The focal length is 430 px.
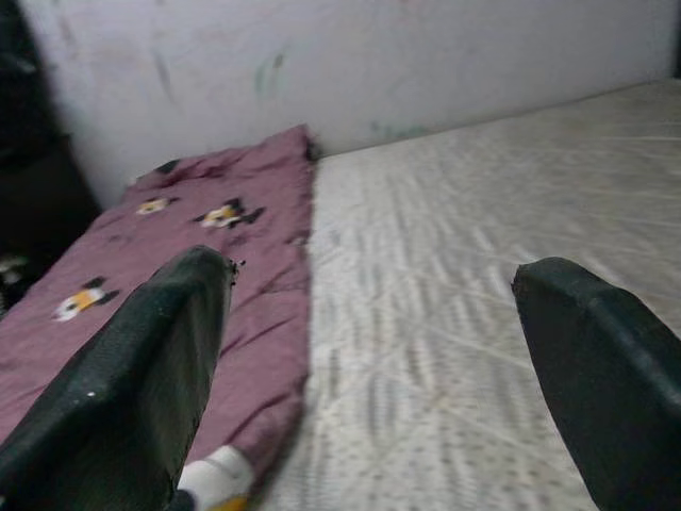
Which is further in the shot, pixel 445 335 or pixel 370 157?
pixel 370 157

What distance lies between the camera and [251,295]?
732mm

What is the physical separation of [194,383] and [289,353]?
0.527 metres

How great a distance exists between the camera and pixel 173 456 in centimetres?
7.2

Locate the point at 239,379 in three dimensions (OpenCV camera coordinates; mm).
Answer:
(-137, 171, 564)

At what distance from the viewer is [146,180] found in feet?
4.454

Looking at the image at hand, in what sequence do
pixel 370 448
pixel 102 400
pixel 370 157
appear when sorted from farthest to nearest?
pixel 370 157
pixel 370 448
pixel 102 400

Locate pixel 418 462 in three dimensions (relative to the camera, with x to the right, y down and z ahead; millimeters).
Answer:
(76, 215, 432)

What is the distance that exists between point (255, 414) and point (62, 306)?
2.040 ft

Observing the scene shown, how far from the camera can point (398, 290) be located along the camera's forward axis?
2.238ft

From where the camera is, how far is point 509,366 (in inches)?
19.97

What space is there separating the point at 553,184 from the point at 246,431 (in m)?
0.748

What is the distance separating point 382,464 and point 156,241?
80.6 cm

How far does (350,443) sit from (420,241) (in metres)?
0.420

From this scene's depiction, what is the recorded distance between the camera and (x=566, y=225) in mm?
733

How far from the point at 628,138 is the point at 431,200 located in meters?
0.478

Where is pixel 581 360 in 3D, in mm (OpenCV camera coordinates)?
(43, 20, 77)

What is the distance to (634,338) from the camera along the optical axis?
0.065 m

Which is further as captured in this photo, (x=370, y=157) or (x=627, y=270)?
(x=370, y=157)

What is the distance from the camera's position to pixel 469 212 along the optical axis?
0.846 m

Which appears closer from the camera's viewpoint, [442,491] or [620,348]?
[620,348]

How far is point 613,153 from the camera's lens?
36.37 inches

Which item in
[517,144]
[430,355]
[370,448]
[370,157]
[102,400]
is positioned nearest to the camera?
[102,400]
